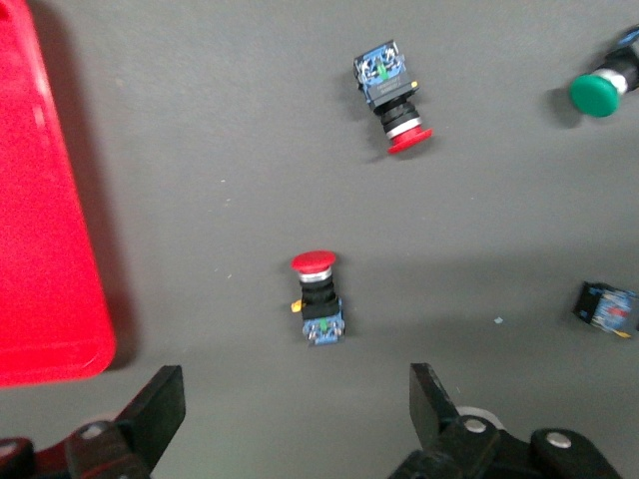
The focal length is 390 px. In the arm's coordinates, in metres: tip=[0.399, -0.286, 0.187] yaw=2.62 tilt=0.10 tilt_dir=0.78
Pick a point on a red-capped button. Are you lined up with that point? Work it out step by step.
Red-capped button: at (312, 261)
Where the gripper would land: (315, 283)
Offset right in the image ≈ -0.003 m
Offset up in the image ≈ 0.017 m
Image right, in the arm's axes = (cos(yaw), sin(yaw)) = (cos(2.62), sin(2.62)) = (-0.867, 0.498)
Image up, in the arm's axes = (-sin(yaw), cos(yaw)) = (-0.498, -0.867)
Move = offset right * image right + offset up * image up = -0.003 * (-0.867, 0.498) + 0.017 * (-0.498, -0.867) = (-0.006, -0.016) m
Goal = tip + move = (0.399, -0.286) + (-0.006, -0.016) = (0.393, -0.302) m
Length of the move = sqrt((-0.006)^2 + (-0.016)^2) = 0.017 m
Lined up (within 0.02 m)? 0.017 < 0.02, so yes
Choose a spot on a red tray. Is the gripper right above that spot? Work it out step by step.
Red tray: at (56, 333)
Where the gripper would land: (315, 283)
Offset right in the image ≈ -0.252 m
Offset up in the image ≈ -0.058 m
Image right, in the arm's axes = (cos(yaw), sin(yaw)) = (cos(2.62), sin(2.62)) = (-0.867, 0.498)
Image up, in the arm's axes = (-sin(yaw), cos(yaw)) = (-0.498, -0.867)
Move = offset right * image right + offset up * image up = -0.252 * (-0.867, 0.498) + (-0.058) * (-0.498, -0.867) = (0.247, -0.075) m
Goal = tip + move = (0.399, -0.286) + (0.247, -0.075) = (0.646, -0.361) m
Length of the move = sqrt(0.247^2 + (-0.075)^2) = 0.258 m
Lined up (within 0.02 m)? 0.258 >= 0.02, so no
